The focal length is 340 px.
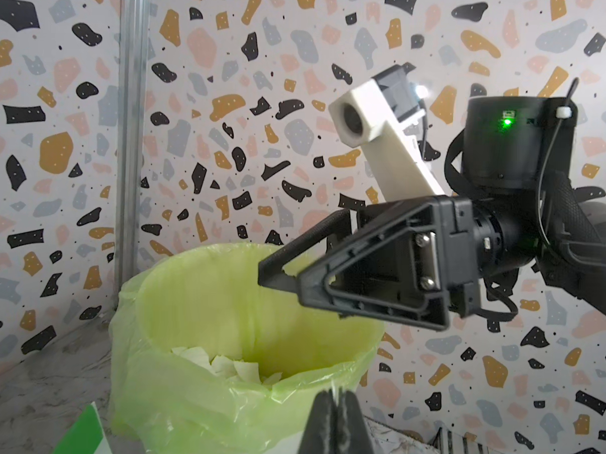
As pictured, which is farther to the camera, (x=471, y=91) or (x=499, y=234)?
(x=471, y=91)

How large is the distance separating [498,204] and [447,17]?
1.327 feet

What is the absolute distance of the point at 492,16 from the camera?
470 millimetres

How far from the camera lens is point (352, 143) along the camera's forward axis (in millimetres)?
225

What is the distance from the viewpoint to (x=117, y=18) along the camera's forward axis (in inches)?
24.12

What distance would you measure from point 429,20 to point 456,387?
0.606 meters

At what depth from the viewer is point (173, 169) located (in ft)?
2.305

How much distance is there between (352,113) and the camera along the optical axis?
21.2cm

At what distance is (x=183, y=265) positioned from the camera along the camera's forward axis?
438mm

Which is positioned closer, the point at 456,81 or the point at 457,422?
the point at 456,81

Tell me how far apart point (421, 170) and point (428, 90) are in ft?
1.283

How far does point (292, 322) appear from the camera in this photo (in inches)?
20.57

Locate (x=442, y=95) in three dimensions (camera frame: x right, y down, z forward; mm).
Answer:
(228, -199, 518)

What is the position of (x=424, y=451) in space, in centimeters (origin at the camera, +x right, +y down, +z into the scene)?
(22.2, 37.7, 59.4)

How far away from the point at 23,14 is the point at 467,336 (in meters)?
0.821

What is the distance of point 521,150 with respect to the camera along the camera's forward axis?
0.675 ft

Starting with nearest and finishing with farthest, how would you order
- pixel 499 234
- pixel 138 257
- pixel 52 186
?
pixel 499 234, pixel 52 186, pixel 138 257
